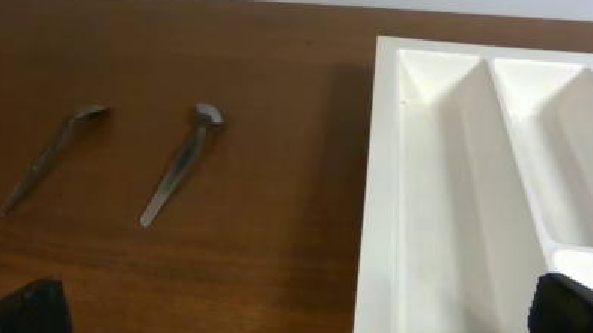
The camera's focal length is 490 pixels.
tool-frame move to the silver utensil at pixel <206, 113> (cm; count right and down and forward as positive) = [-8.3, 9.9, 30.8]
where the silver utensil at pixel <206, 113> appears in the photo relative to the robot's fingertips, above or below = above
